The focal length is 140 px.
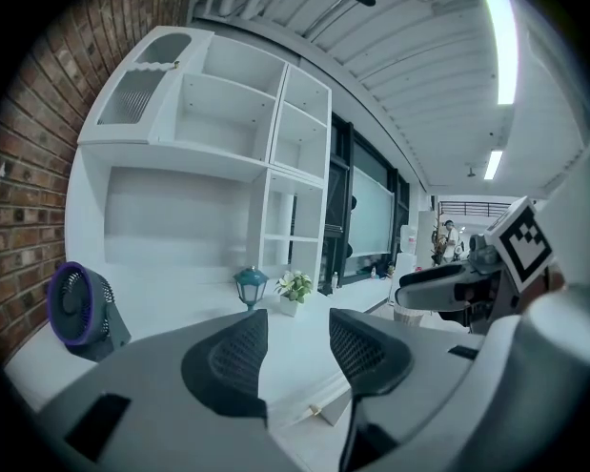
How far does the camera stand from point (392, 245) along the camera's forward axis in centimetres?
258.1

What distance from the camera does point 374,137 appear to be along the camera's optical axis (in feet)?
5.99

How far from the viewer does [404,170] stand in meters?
2.51

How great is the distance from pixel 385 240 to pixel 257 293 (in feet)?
9.41

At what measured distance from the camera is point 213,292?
0.53 m

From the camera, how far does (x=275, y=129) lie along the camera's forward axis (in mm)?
489

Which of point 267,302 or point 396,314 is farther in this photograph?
point 267,302

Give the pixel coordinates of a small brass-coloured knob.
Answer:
(314, 410)

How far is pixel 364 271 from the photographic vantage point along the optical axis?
7.513ft

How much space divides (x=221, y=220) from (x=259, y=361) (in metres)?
0.73

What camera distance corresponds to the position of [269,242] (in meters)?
0.87

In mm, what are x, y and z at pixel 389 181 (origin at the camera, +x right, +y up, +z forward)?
(1961, 1143, 2583)

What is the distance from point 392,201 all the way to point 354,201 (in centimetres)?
153.4

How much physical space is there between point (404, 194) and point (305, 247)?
11.517 ft

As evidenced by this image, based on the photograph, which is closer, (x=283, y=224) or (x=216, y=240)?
(x=216, y=240)

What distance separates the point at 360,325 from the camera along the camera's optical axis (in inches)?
3.00

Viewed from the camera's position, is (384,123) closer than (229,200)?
No

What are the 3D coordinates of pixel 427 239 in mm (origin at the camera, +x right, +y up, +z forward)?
(2941, -75, 2521)
